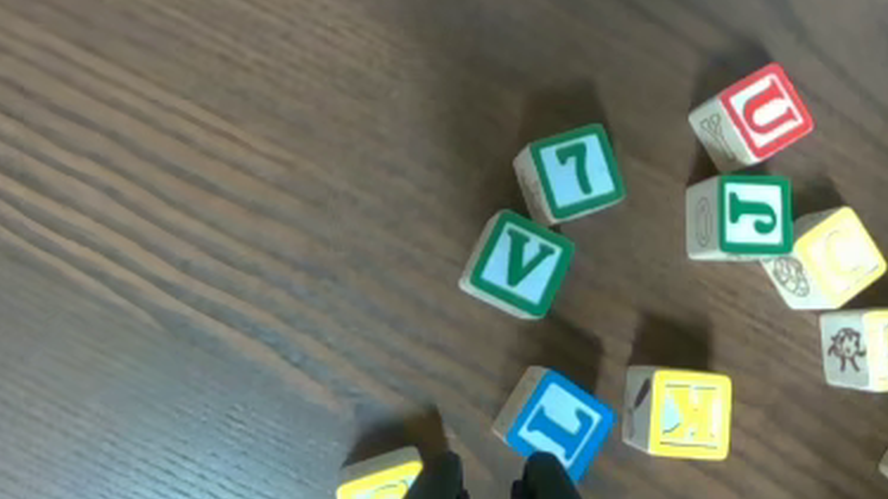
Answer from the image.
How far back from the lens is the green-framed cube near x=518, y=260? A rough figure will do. 273 mm
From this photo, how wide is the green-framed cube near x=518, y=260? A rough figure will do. 32 mm
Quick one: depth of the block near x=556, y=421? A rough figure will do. 269 mm
